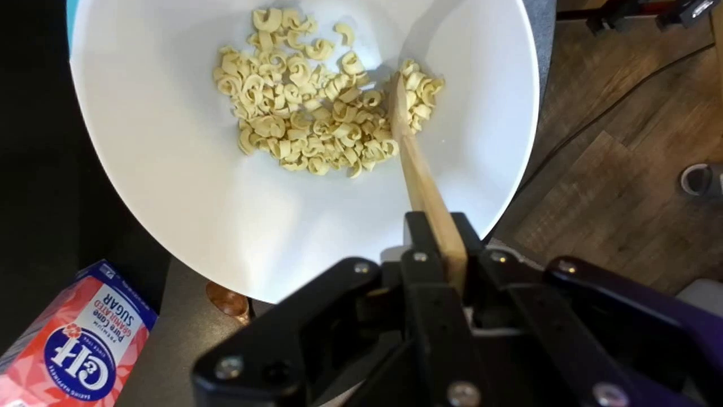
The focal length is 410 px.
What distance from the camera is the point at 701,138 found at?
50.80 inches

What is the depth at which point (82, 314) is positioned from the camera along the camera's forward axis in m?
0.404

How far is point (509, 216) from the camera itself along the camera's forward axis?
4.549 ft

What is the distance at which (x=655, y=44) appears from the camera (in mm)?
1166

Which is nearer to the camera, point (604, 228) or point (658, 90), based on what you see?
point (658, 90)

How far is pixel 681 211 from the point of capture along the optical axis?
1395 mm

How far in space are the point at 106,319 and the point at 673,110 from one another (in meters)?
1.507

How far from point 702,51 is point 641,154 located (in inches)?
12.47

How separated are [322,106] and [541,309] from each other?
0.814 ft

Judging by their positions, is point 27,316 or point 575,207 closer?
point 27,316

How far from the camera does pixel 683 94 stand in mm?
1230

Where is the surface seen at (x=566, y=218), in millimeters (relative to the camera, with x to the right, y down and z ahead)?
(680, 46, 1397)

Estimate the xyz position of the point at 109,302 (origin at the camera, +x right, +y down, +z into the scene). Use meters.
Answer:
(-0.270, 0.104, 0.441)

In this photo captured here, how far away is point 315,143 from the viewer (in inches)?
12.16

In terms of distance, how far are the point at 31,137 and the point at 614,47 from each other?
1334 millimetres

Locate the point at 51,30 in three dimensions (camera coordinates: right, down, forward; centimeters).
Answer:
(-27.8, -15.5, 36.9)

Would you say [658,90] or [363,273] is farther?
[658,90]

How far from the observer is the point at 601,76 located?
3.942ft

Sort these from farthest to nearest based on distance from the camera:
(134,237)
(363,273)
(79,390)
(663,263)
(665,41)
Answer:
(663,263) → (665,41) → (134,237) → (79,390) → (363,273)

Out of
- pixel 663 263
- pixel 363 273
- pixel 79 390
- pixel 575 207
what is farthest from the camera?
pixel 663 263

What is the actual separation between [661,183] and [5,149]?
5.320 ft

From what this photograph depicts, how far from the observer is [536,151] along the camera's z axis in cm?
129.5

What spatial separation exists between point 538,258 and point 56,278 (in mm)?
1382
